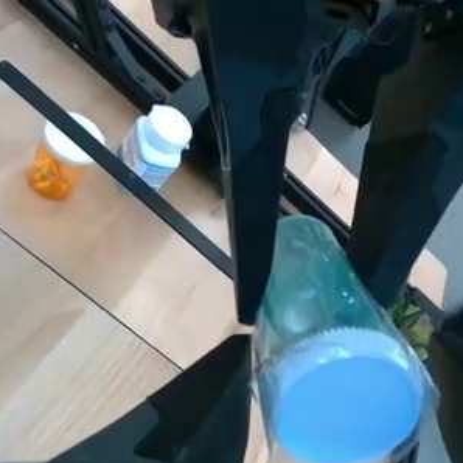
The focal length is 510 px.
Q1. If a detector's box for the light blue cap at 348,386 landed squarely on the white bottle cap at 165,123, is the box displaced to the right or left of where it belongs?
A1. left

Q2. Switching this landscape shot to portrait by rotating it 90 degrees to the left, is the light blue cap at 348,386 below or above the white bottle cap at 165,123?
A2. above

Q3. Suppose the light blue cap at 348,386 and the white bottle cap at 165,123 were aligned directly in front of the lens, one behind the other. Which would be hidden, the white bottle cap at 165,123 or the light blue cap at 348,386?
A3. the white bottle cap

Q4. If a cord tied at the lens exactly reached the white bottle cap at 165,123, would it be too short for the light blue cap at 348,386?
A4. no

